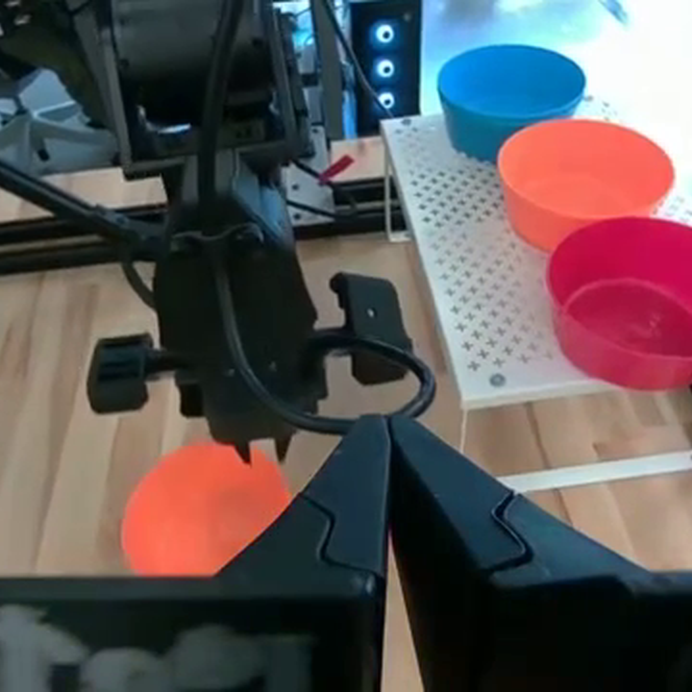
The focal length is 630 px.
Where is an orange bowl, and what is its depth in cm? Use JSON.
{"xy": [587, 172], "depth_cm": 47.5}
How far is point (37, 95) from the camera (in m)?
2.429
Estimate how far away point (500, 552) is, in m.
0.063
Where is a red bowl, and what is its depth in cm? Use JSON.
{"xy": [660, 296], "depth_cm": 40.4}
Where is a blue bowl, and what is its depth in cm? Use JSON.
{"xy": [510, 87], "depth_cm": 55.4}
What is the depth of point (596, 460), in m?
0.489
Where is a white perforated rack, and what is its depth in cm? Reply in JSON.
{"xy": [485, 270], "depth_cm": 44.2}
